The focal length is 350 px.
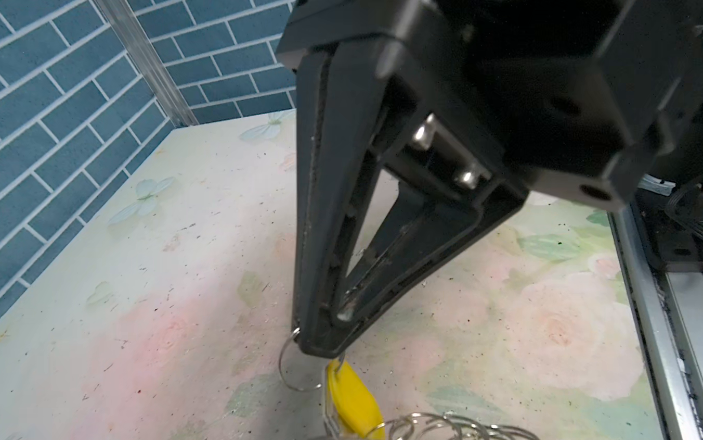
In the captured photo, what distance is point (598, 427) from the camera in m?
0.196

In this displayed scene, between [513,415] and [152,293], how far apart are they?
1.293ft

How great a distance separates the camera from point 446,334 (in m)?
0.267

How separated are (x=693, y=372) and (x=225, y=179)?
552 mm

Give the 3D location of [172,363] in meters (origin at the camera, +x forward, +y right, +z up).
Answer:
(0.322, -0.173, -0.130)

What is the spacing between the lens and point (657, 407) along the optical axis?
0.680 feet

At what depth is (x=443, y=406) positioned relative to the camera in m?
0.227

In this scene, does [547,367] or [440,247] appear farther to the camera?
[547,367]

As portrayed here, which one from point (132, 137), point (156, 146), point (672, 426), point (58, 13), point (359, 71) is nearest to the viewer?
point (359, 71)

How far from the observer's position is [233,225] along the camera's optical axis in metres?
0.457

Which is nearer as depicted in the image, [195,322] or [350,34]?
[350,34]

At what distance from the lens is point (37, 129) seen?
55.7 cm

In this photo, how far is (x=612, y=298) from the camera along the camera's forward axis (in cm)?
25.4

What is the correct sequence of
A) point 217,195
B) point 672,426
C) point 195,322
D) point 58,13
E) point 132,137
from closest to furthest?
1. point 672,426
2. point 195,322
3. point 217,195
4. point 58,13
5. point 132,137

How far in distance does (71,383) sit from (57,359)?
2.07 inches

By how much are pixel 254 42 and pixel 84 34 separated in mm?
276

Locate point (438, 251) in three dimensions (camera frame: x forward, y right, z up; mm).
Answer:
(103, 26, -9)

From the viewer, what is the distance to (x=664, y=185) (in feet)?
0.962

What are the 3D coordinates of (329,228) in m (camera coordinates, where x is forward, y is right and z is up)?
(0.084, -0.005, -0.003)

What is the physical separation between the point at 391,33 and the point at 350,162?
23mm

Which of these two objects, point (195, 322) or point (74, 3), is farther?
point (74, 3)

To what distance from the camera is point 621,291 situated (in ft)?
0.842

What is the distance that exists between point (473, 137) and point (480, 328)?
0.217 metres
